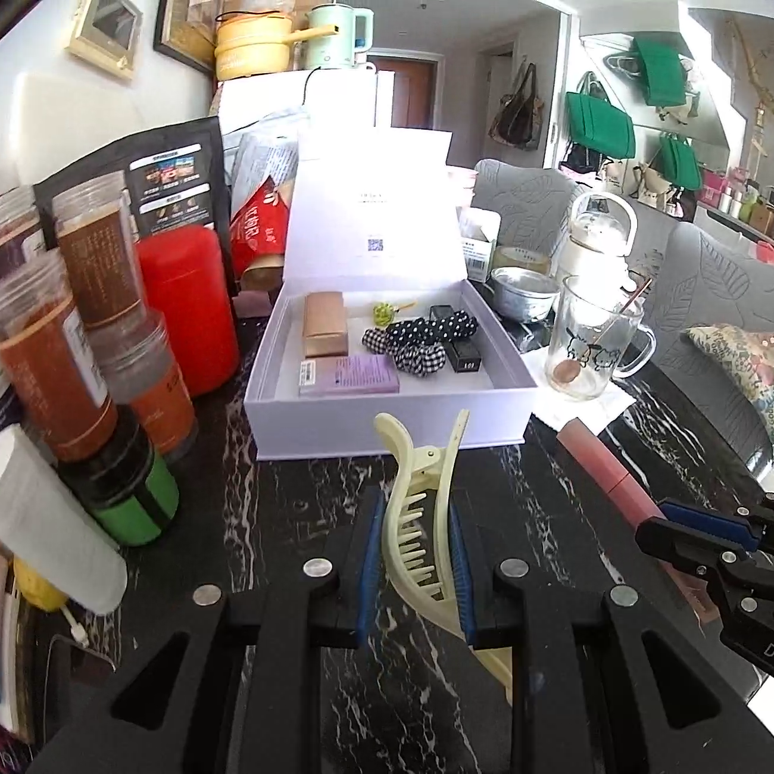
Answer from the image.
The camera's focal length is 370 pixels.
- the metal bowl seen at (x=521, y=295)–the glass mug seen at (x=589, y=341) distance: 6 inches
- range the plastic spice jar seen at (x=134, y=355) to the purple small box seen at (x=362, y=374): 8 inches
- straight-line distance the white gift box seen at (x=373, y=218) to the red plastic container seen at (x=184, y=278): 10 inches
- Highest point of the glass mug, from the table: 4 inches
